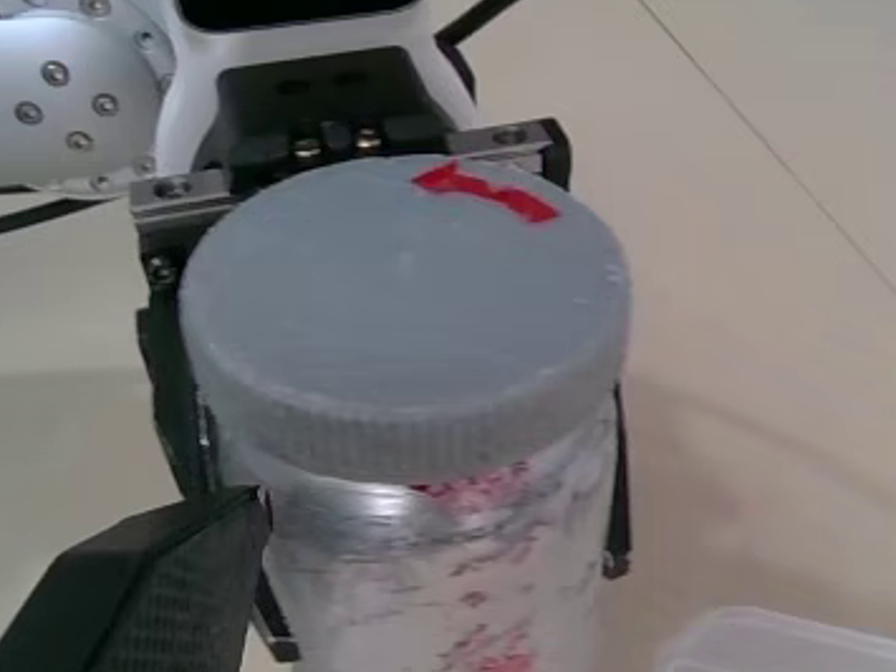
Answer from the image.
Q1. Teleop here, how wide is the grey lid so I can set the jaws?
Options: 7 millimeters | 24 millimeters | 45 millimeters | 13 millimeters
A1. 45 millimeters

